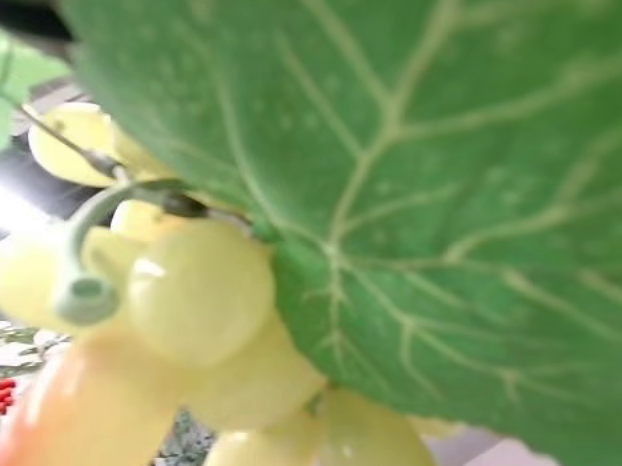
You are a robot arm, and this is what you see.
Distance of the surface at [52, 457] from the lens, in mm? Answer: 67 mm
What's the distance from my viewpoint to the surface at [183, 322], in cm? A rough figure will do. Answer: 7 cm
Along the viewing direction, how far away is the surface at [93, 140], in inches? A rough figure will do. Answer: 4 in
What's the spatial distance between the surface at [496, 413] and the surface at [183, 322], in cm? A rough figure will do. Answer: 5 cm
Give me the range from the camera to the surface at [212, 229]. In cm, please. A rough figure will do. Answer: 7 cm
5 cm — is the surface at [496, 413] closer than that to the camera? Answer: no
